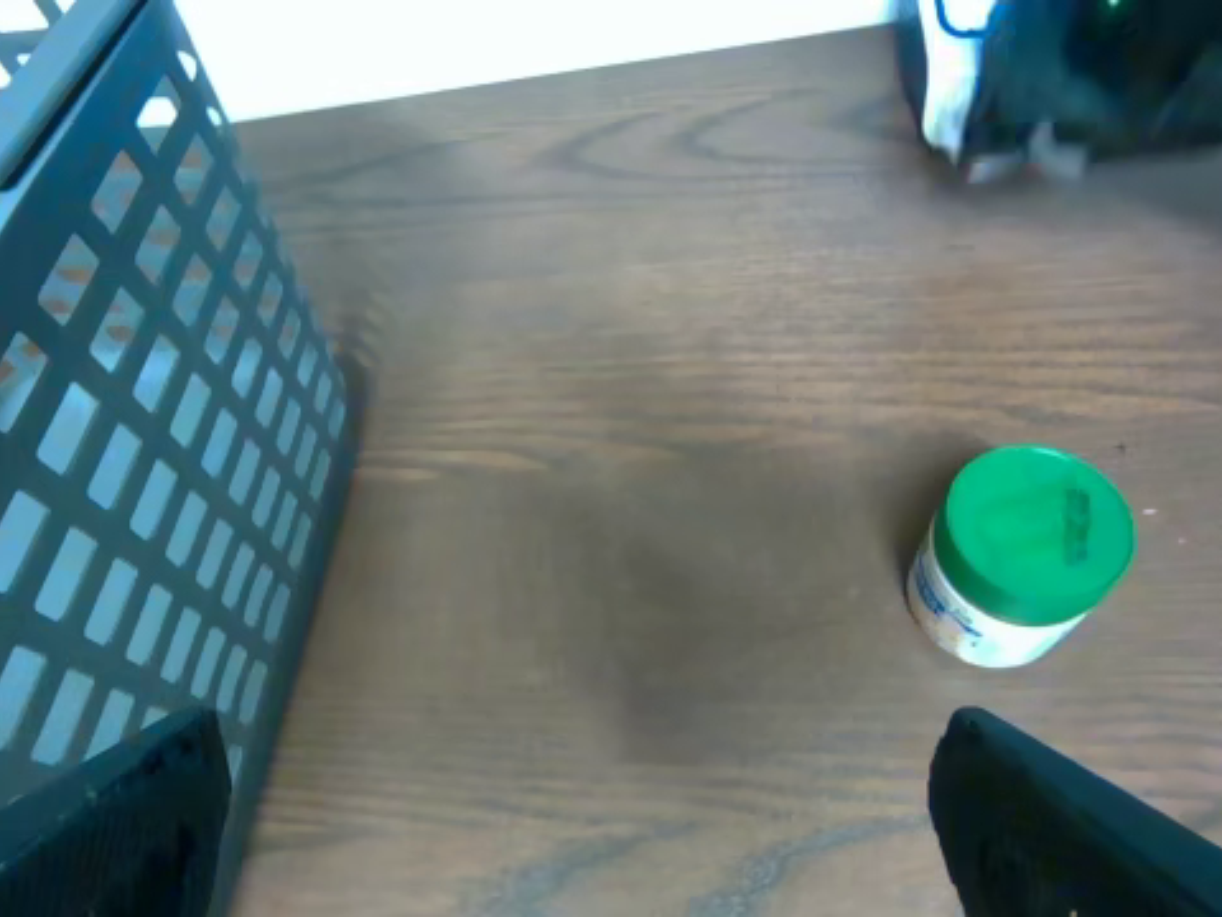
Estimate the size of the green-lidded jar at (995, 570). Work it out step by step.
True size ≈ 9.8 cm
Edges: (931, 636), (1096, 470)
Size in pixels = √((1096 − 931)² + (636 − 470)²) = 234 px
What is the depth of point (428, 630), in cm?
41.4
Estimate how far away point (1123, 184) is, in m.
0.482
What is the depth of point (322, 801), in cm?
38.1
